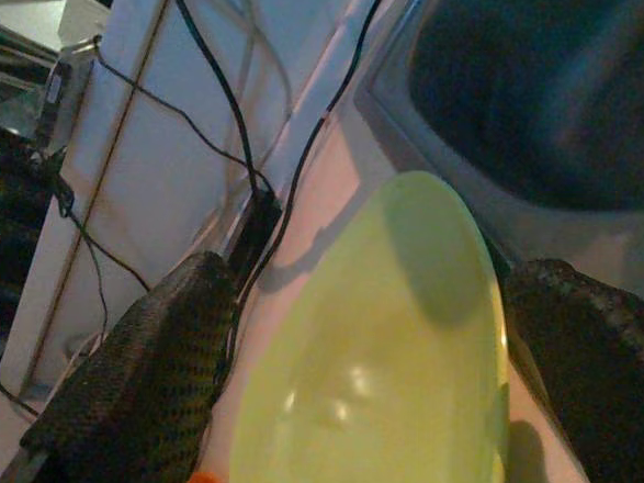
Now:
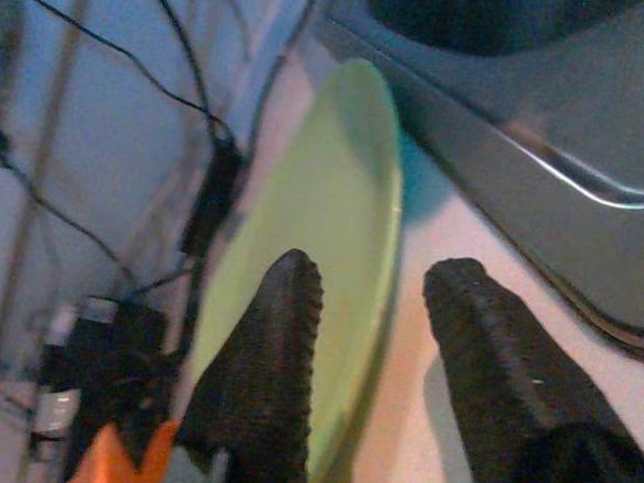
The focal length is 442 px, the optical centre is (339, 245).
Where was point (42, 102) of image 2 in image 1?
[100, 151]
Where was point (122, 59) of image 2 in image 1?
[175, 116]
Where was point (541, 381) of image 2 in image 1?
on the gripper
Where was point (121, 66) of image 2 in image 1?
[173, 122]
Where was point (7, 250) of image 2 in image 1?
[54, 281]
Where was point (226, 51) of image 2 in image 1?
[270, 110]
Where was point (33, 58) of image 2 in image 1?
[97, 114]
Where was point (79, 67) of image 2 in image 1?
[136, 122]
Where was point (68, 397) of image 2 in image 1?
hidden
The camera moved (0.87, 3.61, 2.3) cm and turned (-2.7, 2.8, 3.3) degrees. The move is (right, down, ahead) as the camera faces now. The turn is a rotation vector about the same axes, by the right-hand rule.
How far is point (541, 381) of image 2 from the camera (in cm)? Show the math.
In image 1: it moves with the camera, so can't triangulate
Depth ≈ 6.2 cm
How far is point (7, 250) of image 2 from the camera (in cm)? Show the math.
In image 1: (54, 281)
Lens distortion: small
With the camera's turn undone = (54, 281) rotated by (2.7, -2.8, -3.3) degrees = (26, 278)
Disparity in y = 278 − 250 = 28 px
Pixels from centre = 278 − 245 = 33 px
Depth = (focal length × move down − pixels from centre × move ahead) ÷ disparity = (442 × 3.61 − 33 × 2.3) ÷ 28 = (1595.62 − 75.9) ÷ 28 = 1519.72 ÷ 28 = 54.3 cm
